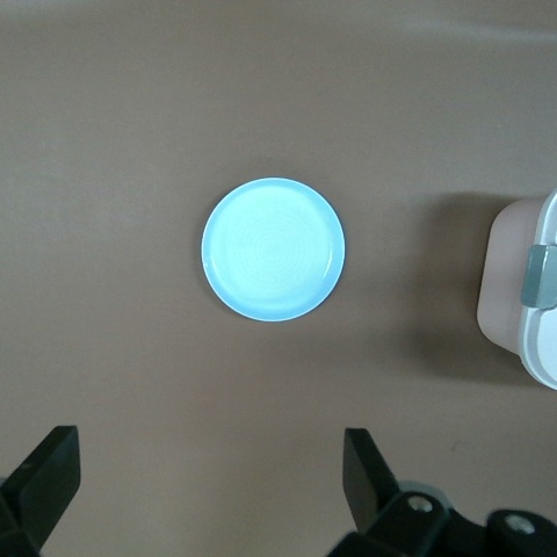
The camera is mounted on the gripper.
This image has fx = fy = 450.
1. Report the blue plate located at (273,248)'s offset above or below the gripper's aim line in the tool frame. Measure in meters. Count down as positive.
-0.069
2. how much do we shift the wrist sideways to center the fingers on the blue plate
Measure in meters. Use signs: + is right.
+0.054
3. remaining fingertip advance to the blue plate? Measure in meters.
0.439
